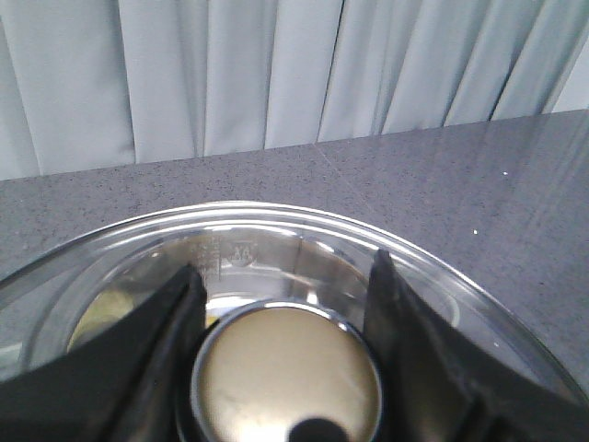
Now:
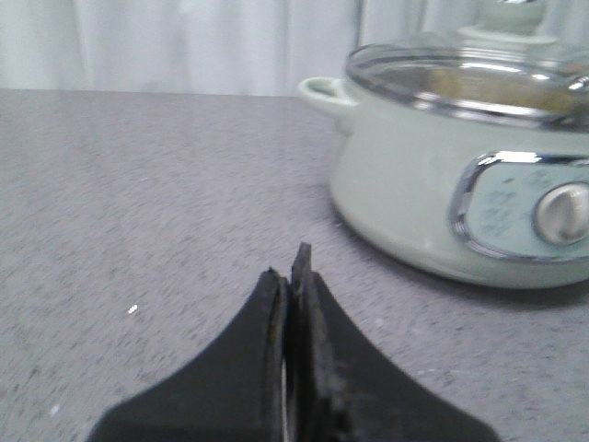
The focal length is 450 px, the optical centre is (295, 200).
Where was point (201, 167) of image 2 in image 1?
out of view
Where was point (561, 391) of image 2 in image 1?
out of view
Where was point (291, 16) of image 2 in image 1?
[14, 83]
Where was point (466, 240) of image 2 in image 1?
out of view
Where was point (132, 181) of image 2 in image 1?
out of view
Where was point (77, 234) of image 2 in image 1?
out of view
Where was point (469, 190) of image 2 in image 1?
out of view
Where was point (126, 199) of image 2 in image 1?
out of view
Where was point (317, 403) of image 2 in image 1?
on the gripper
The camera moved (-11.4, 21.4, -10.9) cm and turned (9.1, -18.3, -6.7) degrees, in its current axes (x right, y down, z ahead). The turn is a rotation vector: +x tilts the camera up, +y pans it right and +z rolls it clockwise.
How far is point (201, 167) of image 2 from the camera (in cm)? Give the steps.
In image 1: out of view, so can't triangulate
Depth by eye ≈ 50.2 cm
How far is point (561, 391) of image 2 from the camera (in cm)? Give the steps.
In image 1: out of view, so can't triangulate
Depth by eye ≈ 25.8 cm
